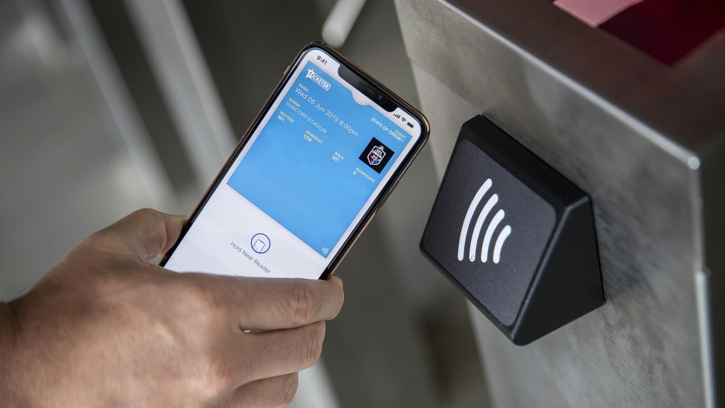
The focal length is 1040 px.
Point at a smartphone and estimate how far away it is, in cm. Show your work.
Pixel: (302, 173)
Edges: (211, 271), (400, 62)
Apparent span = √((400 - 211)² + (271 - 62)²) = 282 px
Real span ≈ 12.3 cm
Depth = focal length · real span / apparent span = 1040 · 12.3 / 282 = 45.4 cm
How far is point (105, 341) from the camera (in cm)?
38.9
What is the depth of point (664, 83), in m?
0.294
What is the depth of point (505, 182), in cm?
33.6
